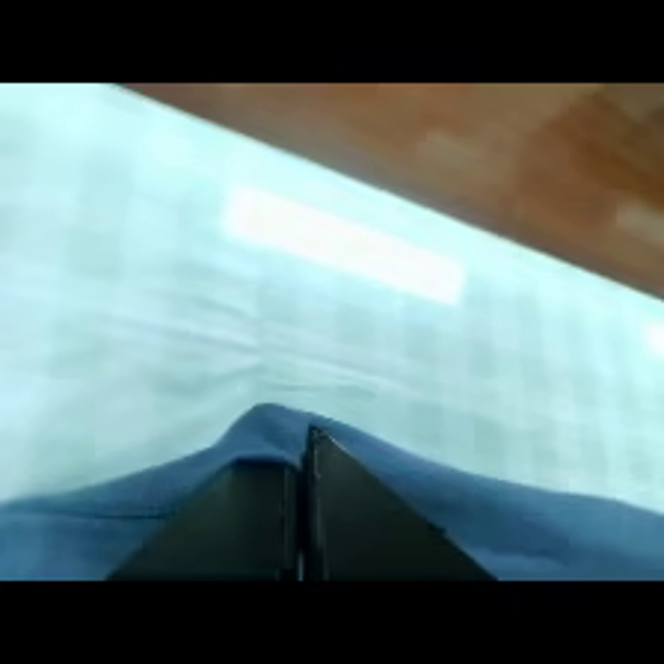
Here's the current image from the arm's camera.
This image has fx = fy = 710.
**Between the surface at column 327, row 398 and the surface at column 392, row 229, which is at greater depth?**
The surface at column 392, row 229

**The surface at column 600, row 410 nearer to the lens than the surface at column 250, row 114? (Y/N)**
N

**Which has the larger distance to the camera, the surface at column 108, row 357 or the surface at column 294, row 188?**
The surface at column 294, row 188

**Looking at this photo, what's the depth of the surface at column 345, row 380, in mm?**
589 mm

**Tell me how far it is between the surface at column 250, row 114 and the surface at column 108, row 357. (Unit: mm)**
247 mm

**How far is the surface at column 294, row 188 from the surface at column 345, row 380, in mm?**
177 mm

